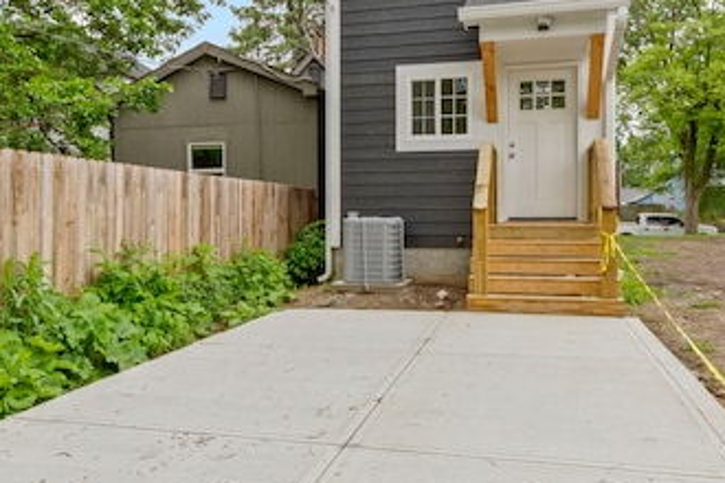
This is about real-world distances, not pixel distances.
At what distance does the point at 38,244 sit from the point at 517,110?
18.4ft

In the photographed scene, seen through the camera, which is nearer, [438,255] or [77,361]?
[77,361]

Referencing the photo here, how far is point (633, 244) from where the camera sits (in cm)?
1373

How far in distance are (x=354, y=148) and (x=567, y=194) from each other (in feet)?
9.14

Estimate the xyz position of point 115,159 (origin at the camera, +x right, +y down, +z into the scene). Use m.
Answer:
(-5.29, -1.78, 13.03)

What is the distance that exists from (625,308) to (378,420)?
3.73 metres

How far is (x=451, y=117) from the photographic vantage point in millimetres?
7584

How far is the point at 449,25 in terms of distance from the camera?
24.5 ft

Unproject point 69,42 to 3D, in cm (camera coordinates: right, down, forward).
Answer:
(-482, -329, 999)

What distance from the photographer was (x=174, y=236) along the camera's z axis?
6.08 meters

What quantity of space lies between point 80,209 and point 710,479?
15.2ft

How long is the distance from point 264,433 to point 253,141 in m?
9.89

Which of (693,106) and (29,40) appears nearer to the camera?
(29,40)

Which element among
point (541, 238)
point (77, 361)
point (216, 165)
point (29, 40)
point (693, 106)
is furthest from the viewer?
point (693, 106)

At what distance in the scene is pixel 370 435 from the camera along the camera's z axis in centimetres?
284

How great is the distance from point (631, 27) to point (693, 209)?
6.82 metres

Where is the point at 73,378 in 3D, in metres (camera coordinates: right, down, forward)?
(-1.81, 0.86, 3.85)

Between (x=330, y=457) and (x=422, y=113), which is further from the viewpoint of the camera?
(x=422, y=113)

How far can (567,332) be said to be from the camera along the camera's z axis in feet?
16.4

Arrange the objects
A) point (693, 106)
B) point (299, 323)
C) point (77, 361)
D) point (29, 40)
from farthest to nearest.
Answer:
point (693, 106) > point (29, 40) > point (299, 323) > point (77, 361)

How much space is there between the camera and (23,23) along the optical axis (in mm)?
9451

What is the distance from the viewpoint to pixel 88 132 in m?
9.68

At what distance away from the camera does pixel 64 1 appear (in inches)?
388
